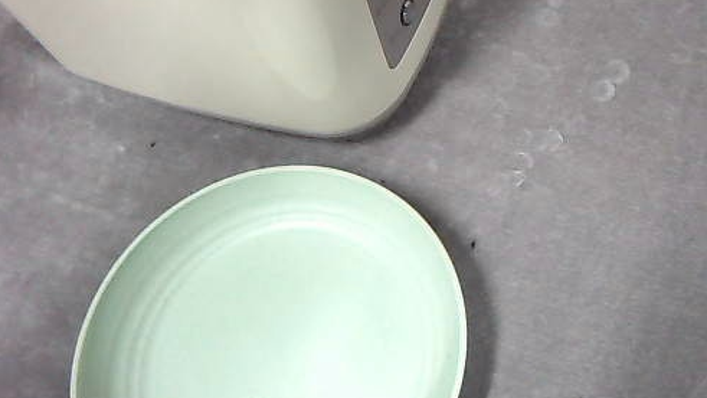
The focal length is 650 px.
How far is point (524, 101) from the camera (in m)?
0.377
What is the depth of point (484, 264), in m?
0.342
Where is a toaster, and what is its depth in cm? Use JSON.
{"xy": [295, 28], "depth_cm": 28.8}
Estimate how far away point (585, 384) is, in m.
0.308
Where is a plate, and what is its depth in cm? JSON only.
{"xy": [291, 290], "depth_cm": 35.0}
